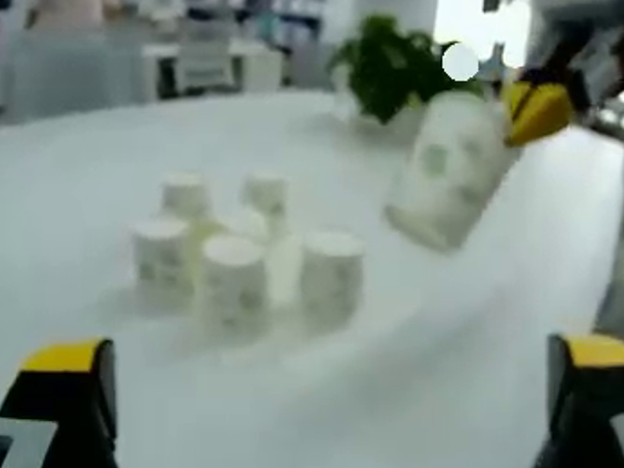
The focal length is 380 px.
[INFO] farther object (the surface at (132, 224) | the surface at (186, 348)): the surface at (132, 224)
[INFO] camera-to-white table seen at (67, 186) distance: 53.5 cm
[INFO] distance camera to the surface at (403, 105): 83.0 cm
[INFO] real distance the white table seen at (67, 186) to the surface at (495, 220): 70.5 cm
